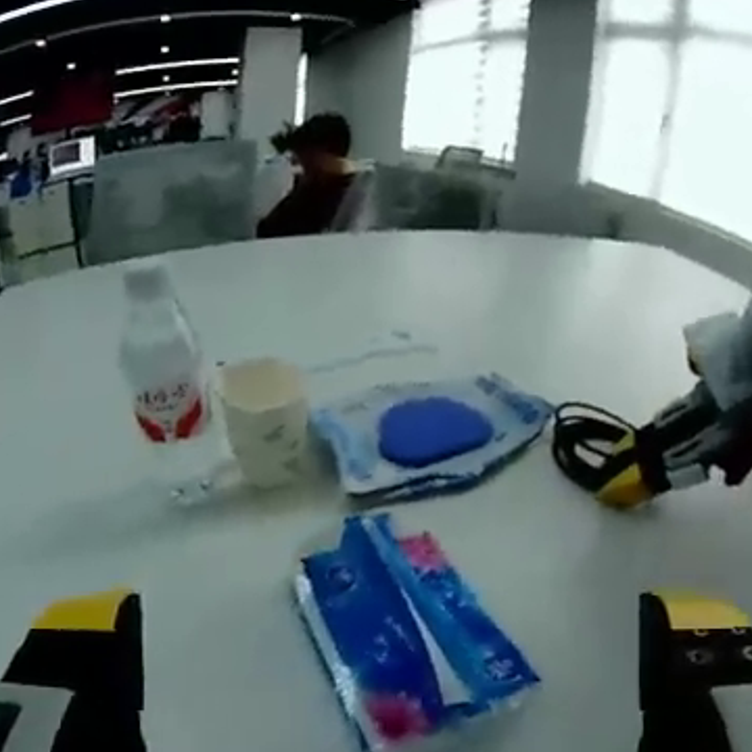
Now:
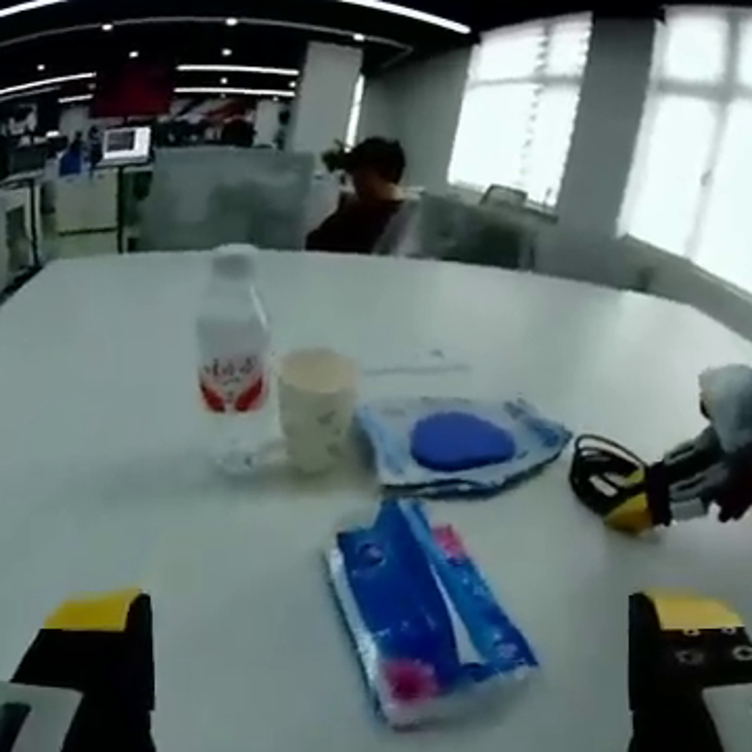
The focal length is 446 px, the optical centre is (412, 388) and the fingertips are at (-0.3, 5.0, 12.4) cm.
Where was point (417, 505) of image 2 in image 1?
[383, 520]
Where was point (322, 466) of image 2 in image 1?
[282, 482]
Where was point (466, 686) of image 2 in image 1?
[457, 722]
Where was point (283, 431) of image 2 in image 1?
[233, 451]
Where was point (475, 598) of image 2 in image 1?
[460, 612]
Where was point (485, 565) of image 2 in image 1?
[468, 571]
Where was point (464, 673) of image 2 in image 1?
[453, 711]
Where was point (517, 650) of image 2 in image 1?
[512, 666]
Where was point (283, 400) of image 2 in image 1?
[228, 419]
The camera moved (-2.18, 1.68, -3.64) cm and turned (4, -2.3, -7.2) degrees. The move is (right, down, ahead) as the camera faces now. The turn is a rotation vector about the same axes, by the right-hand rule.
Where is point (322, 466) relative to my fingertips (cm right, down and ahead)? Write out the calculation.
Match in image 1: (282, 482)
Lens distortion: too large to triangulate
Estimated depth ≈ 37.0 cm
Right of the camera ≈ -7.6 cm
Down from the camera ≈ 6.7 cm
From the fingertips = (right, down, depth) - fingertips = (-7.6, 6.7, 37.0) - (-0.3, 5.0, 12.4) = (-7.3, 1.7, 24.6) cm
Between the fingers? no
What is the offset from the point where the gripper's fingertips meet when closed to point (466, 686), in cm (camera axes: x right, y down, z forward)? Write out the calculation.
Match in image 1: (457, 722)
Lens distortion: too large to triangulate
Estimated depth ≈ 20.1 cm
Right of the camera ≈ 2.9 cm
Down from the camera ≈ 16.1 cm
From the fingertips = (right, down, depth) - fingertips = (2.9, 16.1, 20.1) - (-0.3, 5.0, 12.4) = (3.2, 11.1, 7.7) cm
Between the fingers? no
